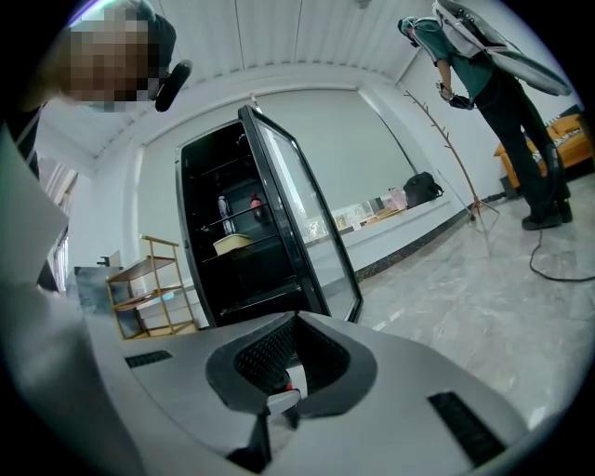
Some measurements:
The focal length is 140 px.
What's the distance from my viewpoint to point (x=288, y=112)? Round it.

136 cm.

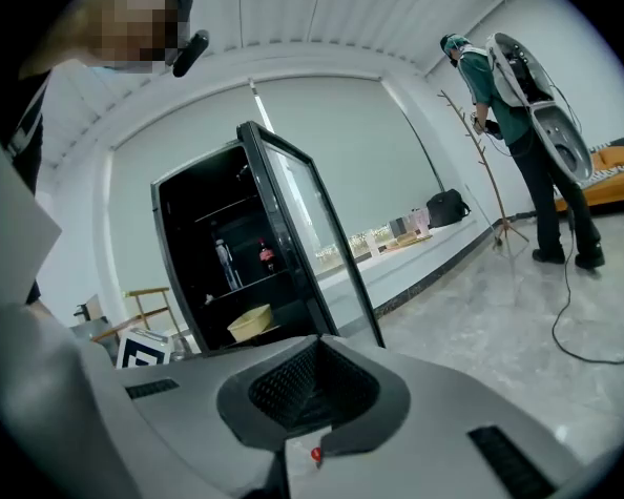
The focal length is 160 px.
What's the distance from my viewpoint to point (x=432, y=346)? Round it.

56 cm.

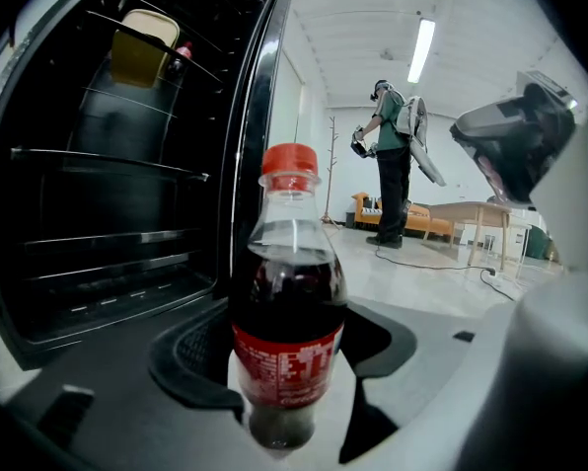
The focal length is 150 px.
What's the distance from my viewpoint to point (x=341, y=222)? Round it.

309 cm.

